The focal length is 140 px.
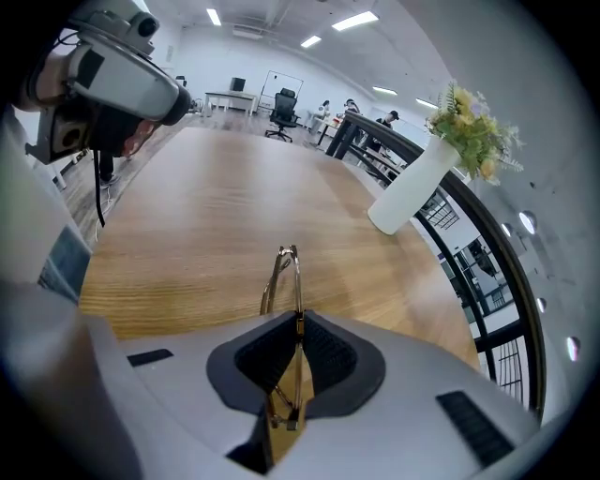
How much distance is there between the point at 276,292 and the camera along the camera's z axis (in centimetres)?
14.1

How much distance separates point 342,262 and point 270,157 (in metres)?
0.313

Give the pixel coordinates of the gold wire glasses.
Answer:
[282, 264]

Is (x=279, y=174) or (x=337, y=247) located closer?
(x=337, y=247)

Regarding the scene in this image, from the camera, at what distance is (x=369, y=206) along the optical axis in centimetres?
37.6

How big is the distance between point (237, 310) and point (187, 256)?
78 mm

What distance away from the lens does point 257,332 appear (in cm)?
7.3

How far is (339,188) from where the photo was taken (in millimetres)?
367

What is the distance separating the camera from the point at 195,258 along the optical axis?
0.128 metres

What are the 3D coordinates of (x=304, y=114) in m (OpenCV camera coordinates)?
(0.119, -4.487, 4.047)

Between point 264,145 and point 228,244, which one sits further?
point 264,145

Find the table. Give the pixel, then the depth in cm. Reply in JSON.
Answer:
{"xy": [187, 216], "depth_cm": 15.2}

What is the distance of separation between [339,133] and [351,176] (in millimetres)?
802

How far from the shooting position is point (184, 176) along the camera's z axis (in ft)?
0.615

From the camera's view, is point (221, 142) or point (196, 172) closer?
point (196, 172)

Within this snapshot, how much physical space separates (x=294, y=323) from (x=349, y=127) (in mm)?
1324

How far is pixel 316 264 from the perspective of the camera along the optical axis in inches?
7.19

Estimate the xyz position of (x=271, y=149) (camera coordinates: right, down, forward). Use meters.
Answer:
(-0.088, -0.272, 0.373)

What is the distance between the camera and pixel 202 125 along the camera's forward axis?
2264 mm
